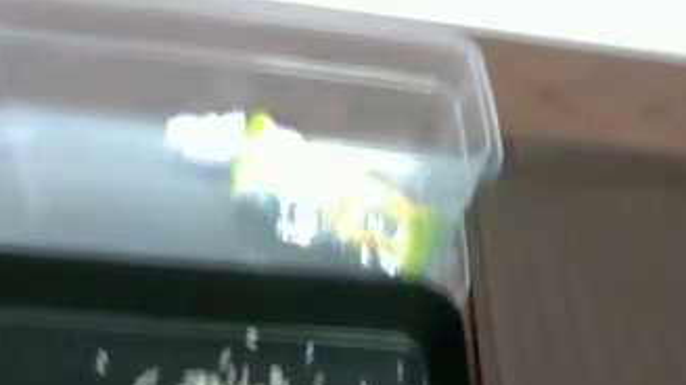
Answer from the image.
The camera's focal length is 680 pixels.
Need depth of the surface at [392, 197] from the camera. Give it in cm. 34.3 cm
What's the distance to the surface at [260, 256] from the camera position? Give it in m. 0.384 m
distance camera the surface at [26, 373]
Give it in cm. 33.0 cm
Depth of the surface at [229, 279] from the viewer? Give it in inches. 13.8 in
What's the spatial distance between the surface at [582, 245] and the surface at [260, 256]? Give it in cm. 20.9 cm
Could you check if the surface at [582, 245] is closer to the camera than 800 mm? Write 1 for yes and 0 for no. 1
